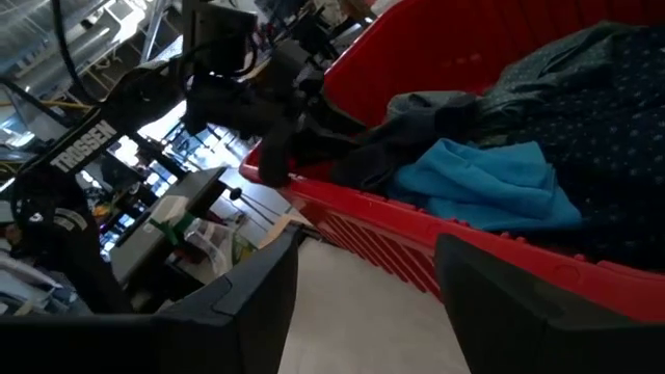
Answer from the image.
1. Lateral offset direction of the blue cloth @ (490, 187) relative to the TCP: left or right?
Right.
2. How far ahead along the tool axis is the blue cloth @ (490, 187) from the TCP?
163 millimeters.
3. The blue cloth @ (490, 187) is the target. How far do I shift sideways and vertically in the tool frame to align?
117 millimeters right, 40 millimeters down.
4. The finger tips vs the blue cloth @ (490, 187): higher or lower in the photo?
Lower.
